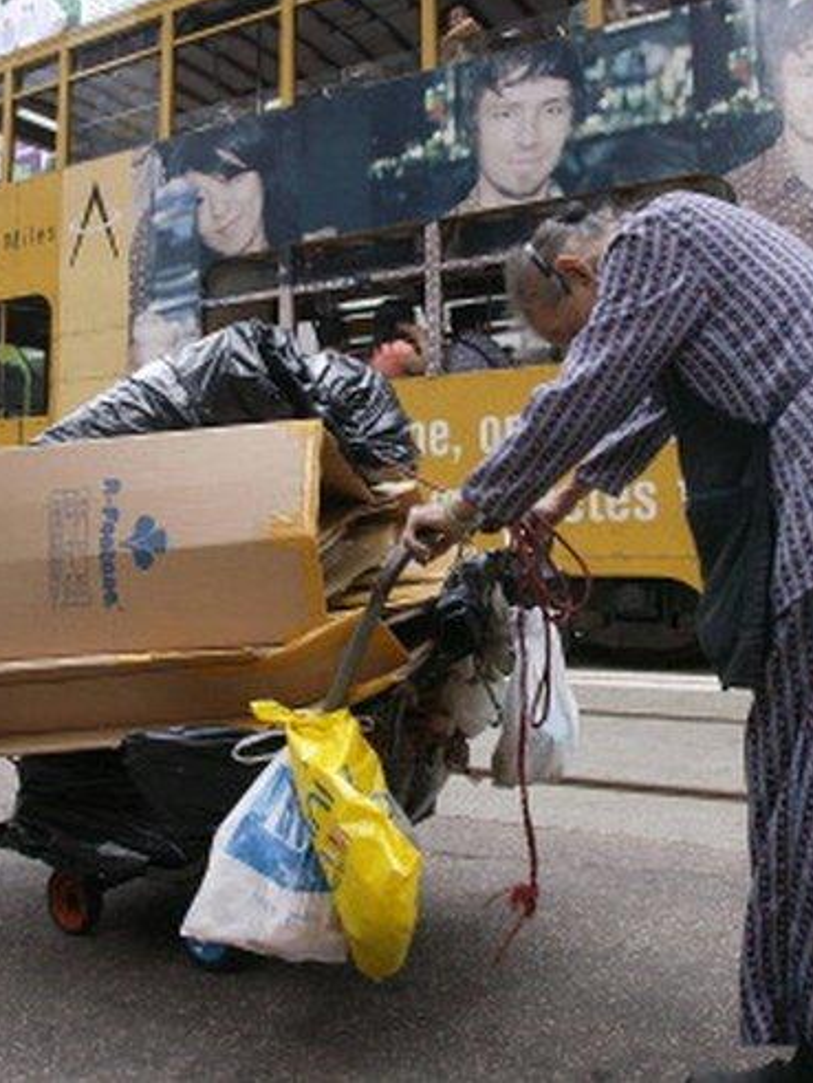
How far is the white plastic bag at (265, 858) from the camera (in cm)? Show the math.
Opposite edges: (281, 751), (279, 960)
Physical size ≈ 31.6 cm
Size in the image = √((281 - 279)² + (960 - 751)²) = 209 px
Focal length ≈ 1110 px
Distance from the camera = focal length · physical size / size in the image = 1110 · 31.6 / 209 = 167.8 cm
